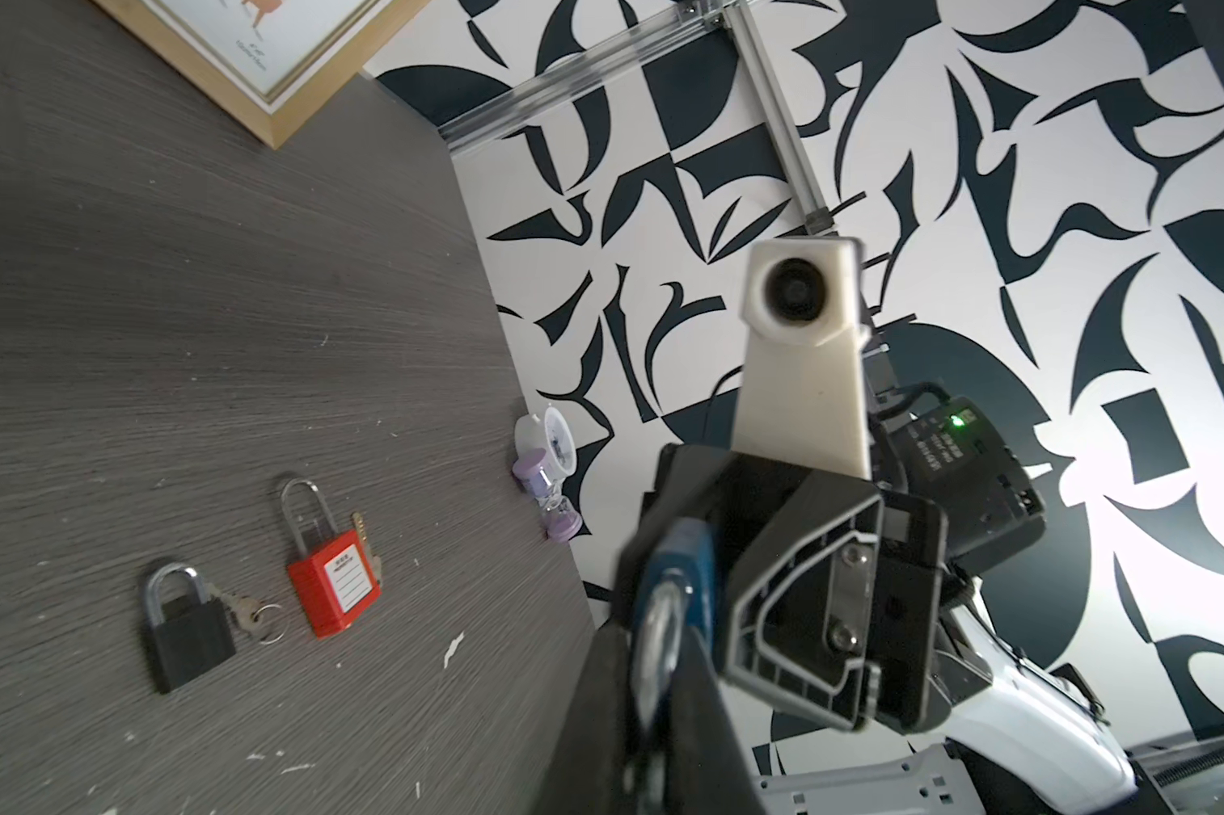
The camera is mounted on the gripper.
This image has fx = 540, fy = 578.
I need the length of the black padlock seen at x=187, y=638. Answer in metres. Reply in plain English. About 0.052 m.
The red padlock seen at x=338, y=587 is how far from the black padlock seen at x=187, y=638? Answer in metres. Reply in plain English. It comes to 0.080 m.
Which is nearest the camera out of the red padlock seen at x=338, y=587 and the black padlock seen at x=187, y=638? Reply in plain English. The black padlock is closest.
